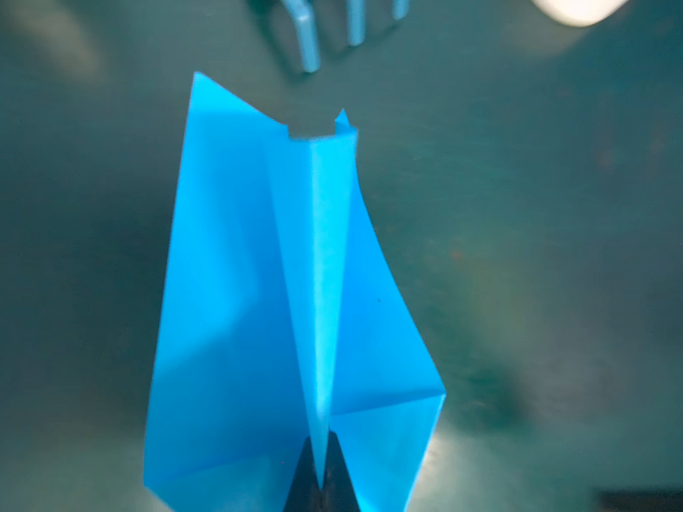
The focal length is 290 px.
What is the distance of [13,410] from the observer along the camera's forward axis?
11.6 centimetres

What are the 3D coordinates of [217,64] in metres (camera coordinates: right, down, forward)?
(-0.067, -0.095, 0.151)

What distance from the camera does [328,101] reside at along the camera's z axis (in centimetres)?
16.5

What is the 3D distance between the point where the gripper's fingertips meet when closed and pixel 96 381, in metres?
0.11

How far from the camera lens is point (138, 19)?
0.14m

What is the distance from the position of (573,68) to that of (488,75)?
68mm

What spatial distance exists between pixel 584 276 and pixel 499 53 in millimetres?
146

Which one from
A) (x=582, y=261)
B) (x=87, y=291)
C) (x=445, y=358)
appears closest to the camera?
(x=87, y=291)

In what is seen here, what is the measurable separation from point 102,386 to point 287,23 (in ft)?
0.66

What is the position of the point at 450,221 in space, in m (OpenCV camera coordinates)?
(0.064, -0.019, 0.177)

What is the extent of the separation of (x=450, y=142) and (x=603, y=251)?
12.6 cm

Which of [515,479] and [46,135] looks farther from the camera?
[515,479]

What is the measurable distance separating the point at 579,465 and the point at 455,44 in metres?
0.26

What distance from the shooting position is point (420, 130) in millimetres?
177

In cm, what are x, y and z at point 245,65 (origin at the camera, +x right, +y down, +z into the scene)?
(-5.3, -9.6, 15.5)

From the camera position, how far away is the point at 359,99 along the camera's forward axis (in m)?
0.17

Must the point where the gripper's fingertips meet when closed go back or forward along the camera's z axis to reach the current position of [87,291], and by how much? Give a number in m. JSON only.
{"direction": "forward", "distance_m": 0.035}

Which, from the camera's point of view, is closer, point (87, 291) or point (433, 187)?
point (87, 291)

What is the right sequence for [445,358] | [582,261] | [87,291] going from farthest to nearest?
[582,261]
[445,358]
[87,291]

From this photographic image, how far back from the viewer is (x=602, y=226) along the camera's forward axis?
205 millimetres

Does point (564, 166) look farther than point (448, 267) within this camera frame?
Yes

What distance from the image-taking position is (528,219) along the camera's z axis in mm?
191

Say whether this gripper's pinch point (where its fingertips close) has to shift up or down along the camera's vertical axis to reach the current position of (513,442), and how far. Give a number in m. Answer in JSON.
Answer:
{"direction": "down", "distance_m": 0.050}

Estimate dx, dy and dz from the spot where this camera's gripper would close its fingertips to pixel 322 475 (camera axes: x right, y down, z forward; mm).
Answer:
(3, -2, -22)

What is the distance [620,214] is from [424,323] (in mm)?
161

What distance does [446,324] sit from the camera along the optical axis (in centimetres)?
17.1

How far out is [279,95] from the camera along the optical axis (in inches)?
6.21
